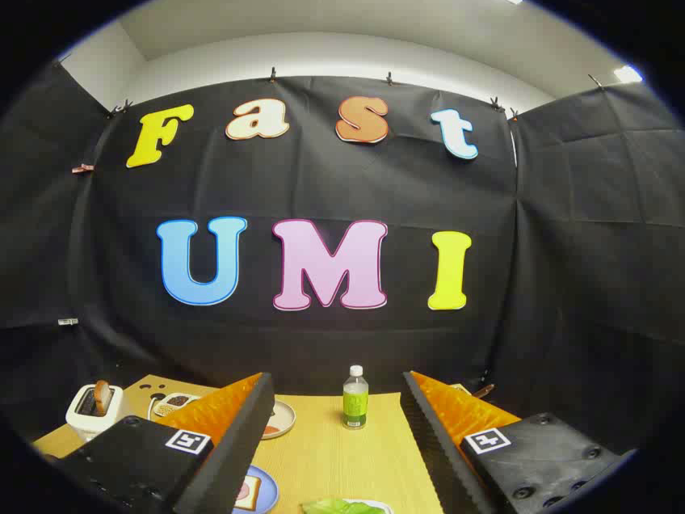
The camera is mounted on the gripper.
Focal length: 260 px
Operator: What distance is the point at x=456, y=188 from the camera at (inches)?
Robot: It's about 35.2 inches away.
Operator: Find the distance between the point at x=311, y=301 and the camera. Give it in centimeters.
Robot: It's about 80.5 centimeters away.
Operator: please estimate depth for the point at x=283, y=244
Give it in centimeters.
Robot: About 80.8 centimeters from the camera.
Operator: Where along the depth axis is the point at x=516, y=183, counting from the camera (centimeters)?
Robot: About 93.3 centimeters from the camera.
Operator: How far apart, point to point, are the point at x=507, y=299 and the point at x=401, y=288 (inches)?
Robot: My estimate is 18.5 inches.
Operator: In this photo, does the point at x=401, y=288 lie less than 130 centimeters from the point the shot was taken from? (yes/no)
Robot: Yes
